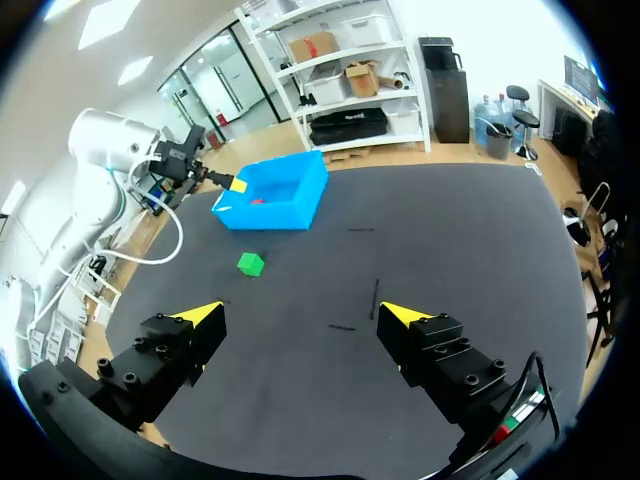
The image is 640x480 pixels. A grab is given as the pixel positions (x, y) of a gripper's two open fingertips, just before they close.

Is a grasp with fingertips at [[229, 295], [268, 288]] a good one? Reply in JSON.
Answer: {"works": false, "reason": "misses"}

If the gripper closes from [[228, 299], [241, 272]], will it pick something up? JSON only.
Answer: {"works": false, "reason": "finger_hits_object"}

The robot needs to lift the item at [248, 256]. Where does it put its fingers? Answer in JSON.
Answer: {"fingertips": [[244, 281], [260, 254]]}

